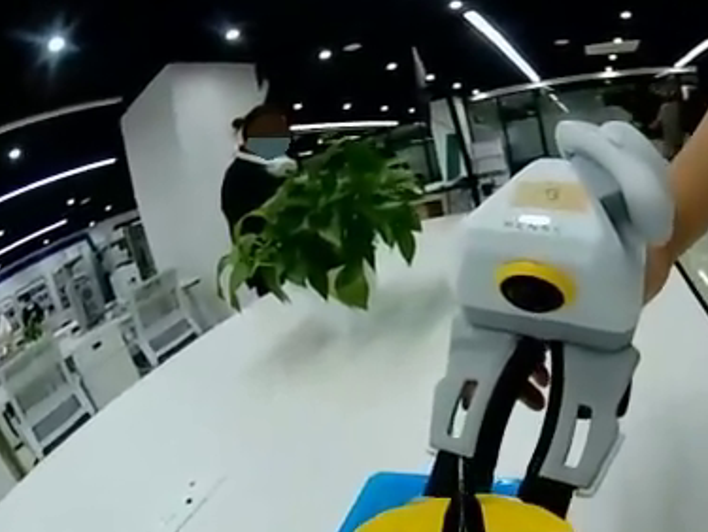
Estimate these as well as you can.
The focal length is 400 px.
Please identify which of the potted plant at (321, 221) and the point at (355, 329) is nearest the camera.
the potted plant at (321, 221)

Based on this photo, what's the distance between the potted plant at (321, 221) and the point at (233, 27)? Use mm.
around 3454 millimeters

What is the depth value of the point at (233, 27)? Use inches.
around 121.1 inches

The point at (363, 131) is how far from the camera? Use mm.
around 5485 millimeters

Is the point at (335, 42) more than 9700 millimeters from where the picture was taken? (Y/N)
N

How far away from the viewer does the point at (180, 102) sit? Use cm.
around 299.6 centimeters

